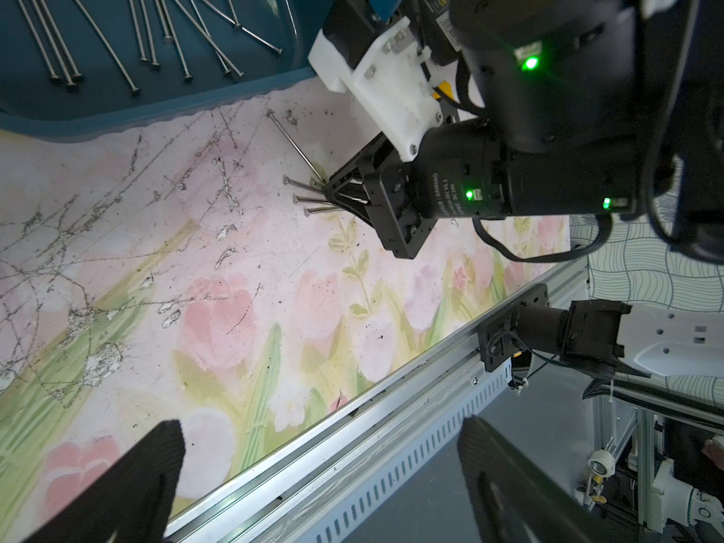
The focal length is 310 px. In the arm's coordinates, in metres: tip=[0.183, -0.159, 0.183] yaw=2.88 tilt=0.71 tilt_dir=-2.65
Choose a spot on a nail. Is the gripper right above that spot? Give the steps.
Nail: pixel (270, 114)
Where the gripper would land: (206, 332)
Offset right in the picture ≈ 0.052 m
Offset up in the picture ≈ 0.168 m
Picture right, in the arm's axes = (cos(yaw), sin(yaw)) = (cos(2.88), sin(2.88)) = (-0.966, 0.259)
Picture up, in the arm's axes = (-sin(yaw), cos(yaw)) = (-0.259, -0.966)
Move = offset right * picture right + offset up * picture up = 0.052 * (-0.966, 0.259) + 0.168 * (-0.259, -0.966) = (-0.094, -0.149) m
New position = tip + move = (0.183, -0.159) + (-0.094, -0.149) = (0.089, -0.308) m
Distance to move = sqrt((-0.094)^2 + (-0.149)^2) = 0.176 m
Lined up (within 0.02 m)? 0.176 >= 0.02, so no
